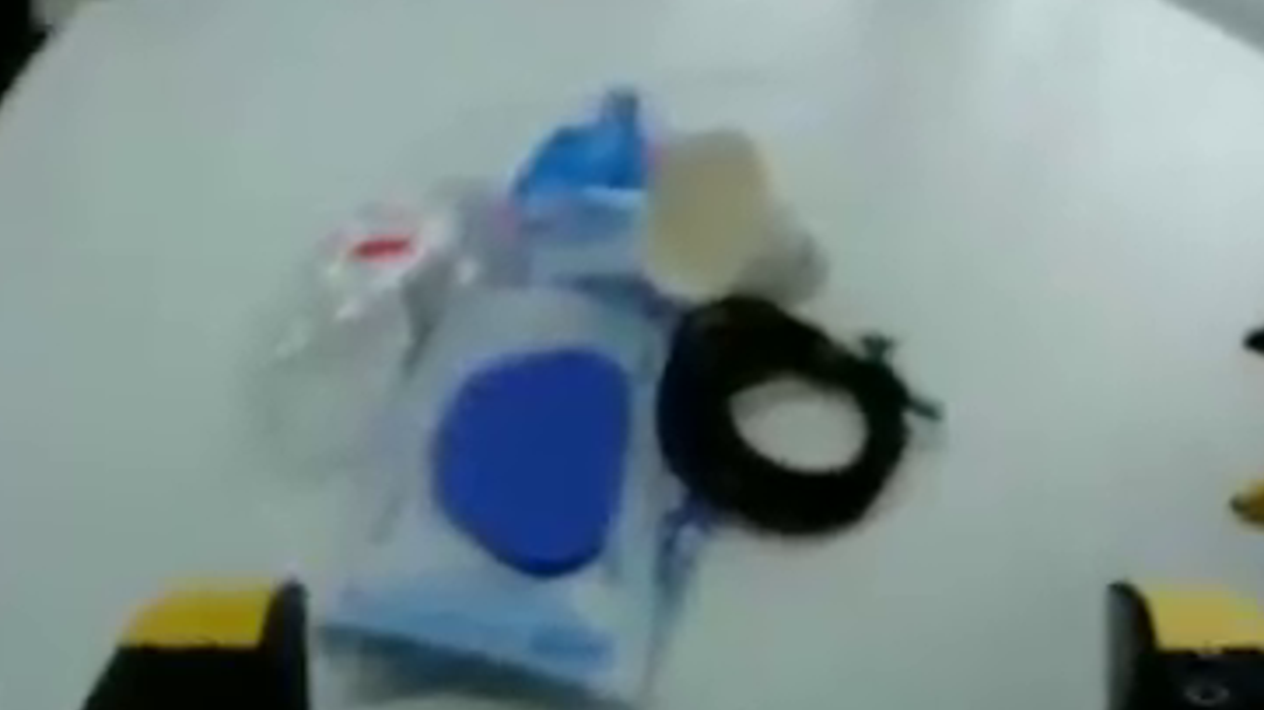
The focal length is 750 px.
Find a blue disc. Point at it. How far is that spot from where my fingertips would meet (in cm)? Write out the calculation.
Where the fingertips would meet: pixel (684, 577), depth ≈ 12.4 cm
Blue disc: pixel (533, 456), depth ≈ 27.0 cm
Forward = object depth - fingertip depth = 27.0 - 12.4 = 14.6 cm
Right of the fingertips ≈ -5.9 cm
Down from the fingertips ≈ 1.2 cm
Distance = √(forward² + right² + down²) = √(14.6² + (-5.9)² + 1.2²) = 15.8 cm
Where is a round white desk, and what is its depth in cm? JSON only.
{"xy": [1020, 201], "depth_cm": 51.1}
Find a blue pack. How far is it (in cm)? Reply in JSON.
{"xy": [582, 166], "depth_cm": 41.8}
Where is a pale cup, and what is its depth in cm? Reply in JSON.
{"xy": [709, 208], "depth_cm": 31.2}
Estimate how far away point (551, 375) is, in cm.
30.3
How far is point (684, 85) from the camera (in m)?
0.592
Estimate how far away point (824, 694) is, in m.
0.218
